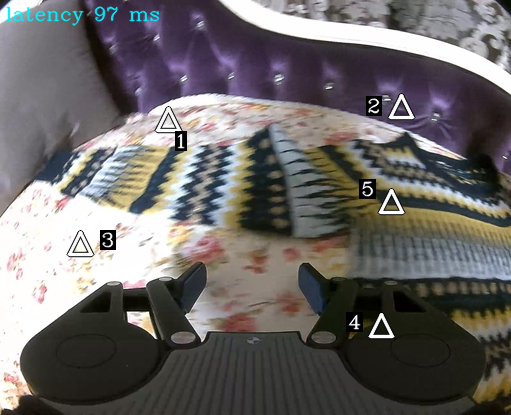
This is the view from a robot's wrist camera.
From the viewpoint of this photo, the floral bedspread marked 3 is 6.9 inches away.
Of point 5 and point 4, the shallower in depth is point 4.
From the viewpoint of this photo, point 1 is 13.4 inches away.
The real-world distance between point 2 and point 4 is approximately 14.4 inches.
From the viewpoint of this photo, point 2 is 11.5 inches away.
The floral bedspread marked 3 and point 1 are 9.6 inches apart.
